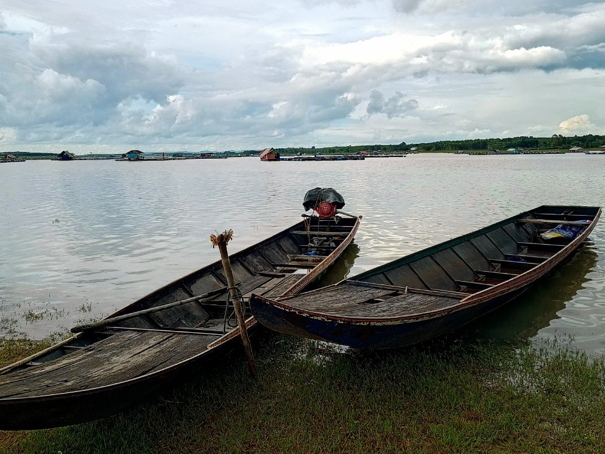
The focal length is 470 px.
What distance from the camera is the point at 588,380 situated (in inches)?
279

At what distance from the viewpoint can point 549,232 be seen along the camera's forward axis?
15.1m

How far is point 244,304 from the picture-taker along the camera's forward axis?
29.4ft

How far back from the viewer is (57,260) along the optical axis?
15.3m

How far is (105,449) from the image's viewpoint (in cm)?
531

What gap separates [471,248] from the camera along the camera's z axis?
40.6ft

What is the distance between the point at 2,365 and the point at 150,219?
17.5 m

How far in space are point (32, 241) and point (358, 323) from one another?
55.2 feet

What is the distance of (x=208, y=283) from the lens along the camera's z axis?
9.74 metres

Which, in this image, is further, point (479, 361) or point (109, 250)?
point (109, 250)

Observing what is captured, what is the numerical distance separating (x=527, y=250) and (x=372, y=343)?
383 inches

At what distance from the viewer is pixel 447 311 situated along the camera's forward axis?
23.8 feet

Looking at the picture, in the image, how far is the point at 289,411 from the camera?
613 centimetres

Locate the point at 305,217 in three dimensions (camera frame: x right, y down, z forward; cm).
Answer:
(10, -33, 1632)

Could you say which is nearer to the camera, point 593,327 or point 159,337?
point 159,337

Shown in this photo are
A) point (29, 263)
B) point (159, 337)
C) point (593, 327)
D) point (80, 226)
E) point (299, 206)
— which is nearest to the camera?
point (159, 337)

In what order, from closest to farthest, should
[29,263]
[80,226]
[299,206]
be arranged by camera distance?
[29,263] → [80,226] → [299,206]

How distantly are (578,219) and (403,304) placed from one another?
12.9 meters

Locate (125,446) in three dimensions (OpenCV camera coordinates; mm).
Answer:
(-2034, 2510, 5324)

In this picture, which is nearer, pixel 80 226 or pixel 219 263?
pixel 219 263

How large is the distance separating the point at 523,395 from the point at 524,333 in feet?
9.95

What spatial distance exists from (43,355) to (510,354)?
7231mm

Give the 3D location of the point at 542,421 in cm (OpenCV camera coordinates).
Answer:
(294, 239, 603)
